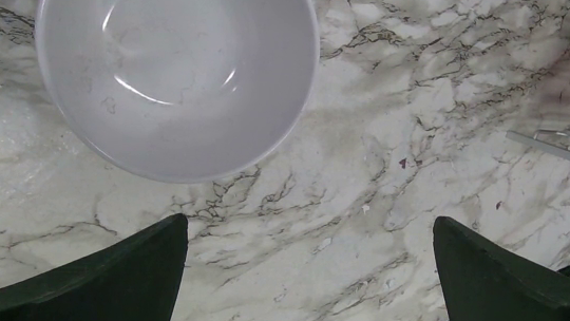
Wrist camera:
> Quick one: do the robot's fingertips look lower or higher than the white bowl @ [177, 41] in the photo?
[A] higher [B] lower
[B]
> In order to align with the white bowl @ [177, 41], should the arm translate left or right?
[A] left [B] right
[A]
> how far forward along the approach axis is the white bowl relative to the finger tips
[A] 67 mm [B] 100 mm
[B]
